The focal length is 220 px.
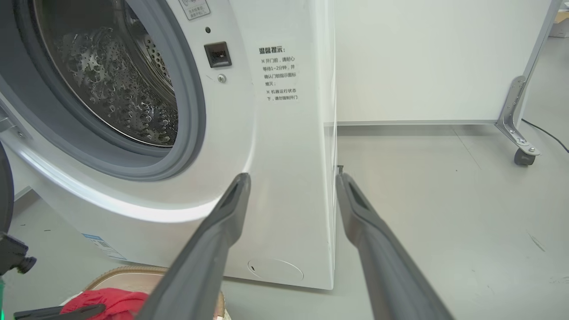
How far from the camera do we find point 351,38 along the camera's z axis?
25.29 inches

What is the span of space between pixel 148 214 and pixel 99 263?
0.372m

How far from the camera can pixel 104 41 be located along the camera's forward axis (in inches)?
18.39

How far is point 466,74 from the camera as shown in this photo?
63.0 centimetres

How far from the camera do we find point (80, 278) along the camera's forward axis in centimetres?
52.8

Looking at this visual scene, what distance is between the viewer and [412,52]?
2.063 feet

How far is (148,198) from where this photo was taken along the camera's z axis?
35.5cm

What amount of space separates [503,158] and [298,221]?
0.756m

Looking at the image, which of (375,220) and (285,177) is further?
(285,177)

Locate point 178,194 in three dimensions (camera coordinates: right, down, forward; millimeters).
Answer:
(-161, 55, 332)

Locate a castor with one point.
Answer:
(521, 157)

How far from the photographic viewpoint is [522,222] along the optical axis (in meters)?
0.473

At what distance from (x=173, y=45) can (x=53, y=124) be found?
27.5cm

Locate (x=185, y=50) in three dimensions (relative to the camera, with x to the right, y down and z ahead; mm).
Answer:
(-88, -99, 194)

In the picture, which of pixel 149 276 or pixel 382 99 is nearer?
pixel 149 276

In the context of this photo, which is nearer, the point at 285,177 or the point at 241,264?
the point at 285,177

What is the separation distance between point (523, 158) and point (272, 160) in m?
0.796

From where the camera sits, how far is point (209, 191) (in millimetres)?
311
